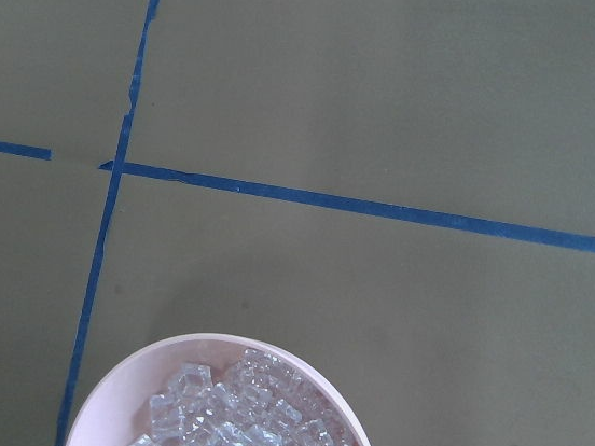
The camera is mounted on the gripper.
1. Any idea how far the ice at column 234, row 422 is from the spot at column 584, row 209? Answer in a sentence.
The distance from the ice at column 234, row 422 to the spot at column 584, row 209 is 274 mm.
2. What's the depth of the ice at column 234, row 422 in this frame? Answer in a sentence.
Relative to the camera, the ice at column 234, row 422 sits at a depth of 338 mm.
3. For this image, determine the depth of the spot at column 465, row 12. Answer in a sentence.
The distance from the camera to the spot at column 465, row 12 comes out to 362 mm.
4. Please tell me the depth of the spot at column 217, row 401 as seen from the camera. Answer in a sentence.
The spot at column 217, row 401 sits 343 mm from the camera.
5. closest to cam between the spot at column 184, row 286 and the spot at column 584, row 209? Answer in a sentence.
When the spot at column 184, row 286 and the spot at column 584, row 209 are compared by distance to the camera, the closer is the spot at column 584, row 209.
